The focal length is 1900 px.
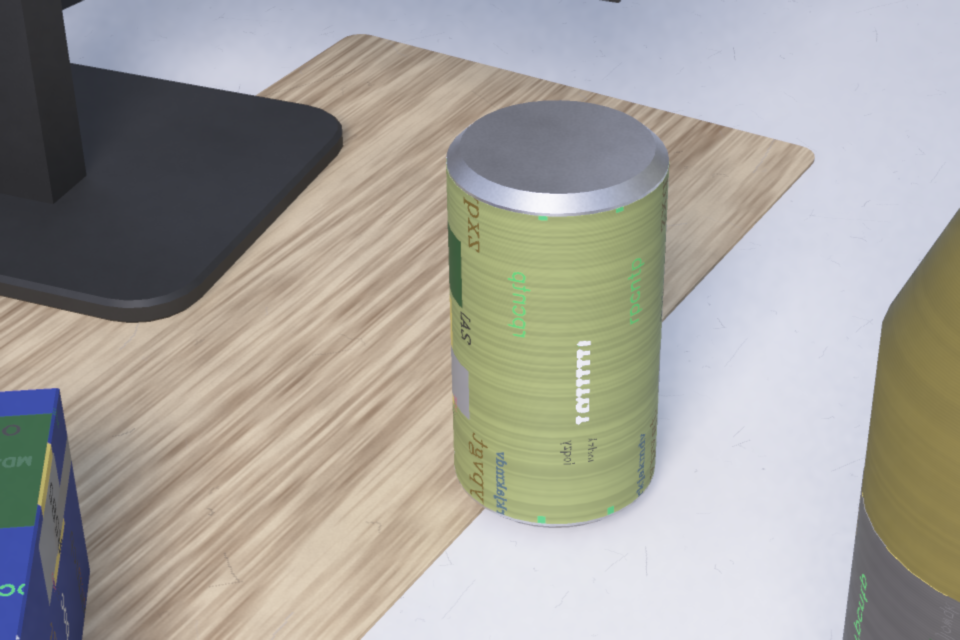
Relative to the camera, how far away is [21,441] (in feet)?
1.735

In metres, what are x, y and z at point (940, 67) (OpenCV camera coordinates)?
(0.212, -0.116, 0.878)

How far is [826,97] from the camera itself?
85.5 centimetres

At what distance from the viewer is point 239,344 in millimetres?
694

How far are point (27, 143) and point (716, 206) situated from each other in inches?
10.86

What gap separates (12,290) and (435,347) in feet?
0.536

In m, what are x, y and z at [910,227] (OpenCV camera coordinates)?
(0.172, -0.037, 0.759)

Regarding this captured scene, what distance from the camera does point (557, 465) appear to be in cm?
58.6

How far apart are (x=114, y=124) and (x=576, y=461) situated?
324 millimetres

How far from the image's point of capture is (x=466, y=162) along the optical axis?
0.554 m

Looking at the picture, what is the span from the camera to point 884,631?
0.377m

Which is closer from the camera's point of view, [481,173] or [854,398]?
[481,173]

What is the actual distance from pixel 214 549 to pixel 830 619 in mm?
191

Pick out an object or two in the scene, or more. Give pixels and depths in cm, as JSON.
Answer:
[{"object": "can", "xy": [556, 309], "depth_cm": 55.4}]

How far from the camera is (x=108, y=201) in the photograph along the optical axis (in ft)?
2.501

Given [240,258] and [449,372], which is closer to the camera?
[449,372]

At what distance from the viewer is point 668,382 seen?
2.209 ft

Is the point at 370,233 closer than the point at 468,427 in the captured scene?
No
